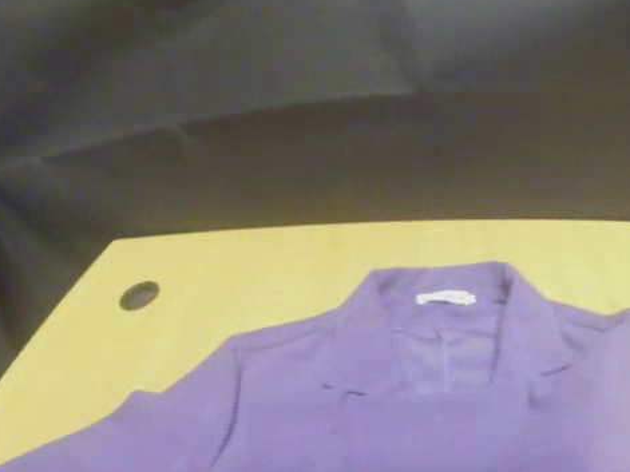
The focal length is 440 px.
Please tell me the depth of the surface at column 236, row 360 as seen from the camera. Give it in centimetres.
36.0

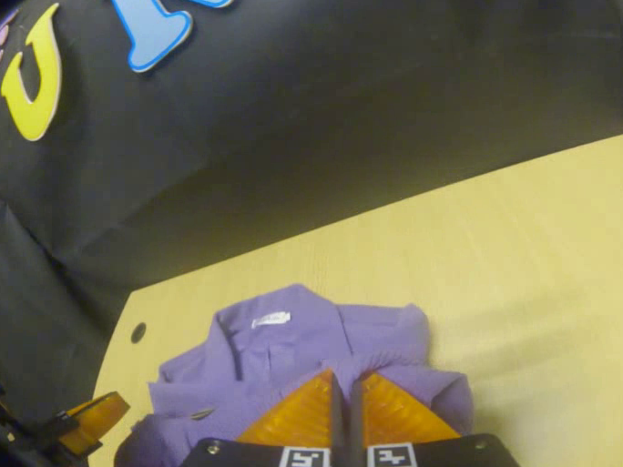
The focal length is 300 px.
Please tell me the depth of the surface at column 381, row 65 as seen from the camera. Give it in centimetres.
26.2

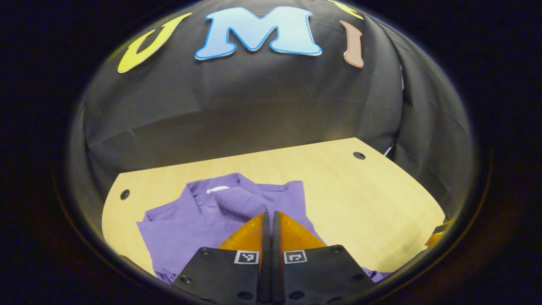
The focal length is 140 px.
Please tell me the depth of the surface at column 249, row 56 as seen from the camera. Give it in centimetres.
29.5

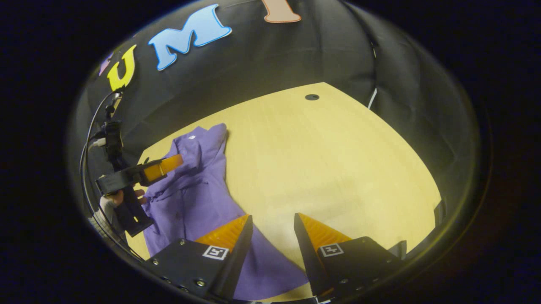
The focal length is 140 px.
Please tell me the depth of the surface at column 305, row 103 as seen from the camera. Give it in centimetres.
45.3

